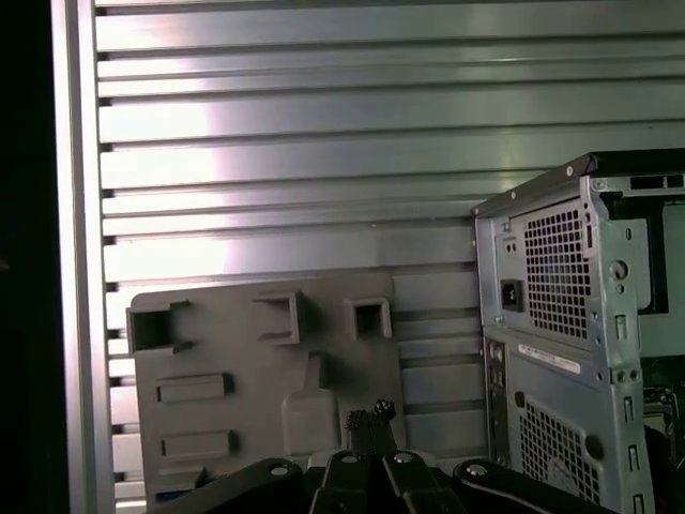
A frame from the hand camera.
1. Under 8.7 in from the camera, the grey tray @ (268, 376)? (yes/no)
No
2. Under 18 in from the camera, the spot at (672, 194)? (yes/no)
Yes
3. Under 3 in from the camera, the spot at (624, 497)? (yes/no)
No
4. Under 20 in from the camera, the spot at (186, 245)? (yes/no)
Yes
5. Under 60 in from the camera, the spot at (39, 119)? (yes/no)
Yes
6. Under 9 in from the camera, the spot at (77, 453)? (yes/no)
No
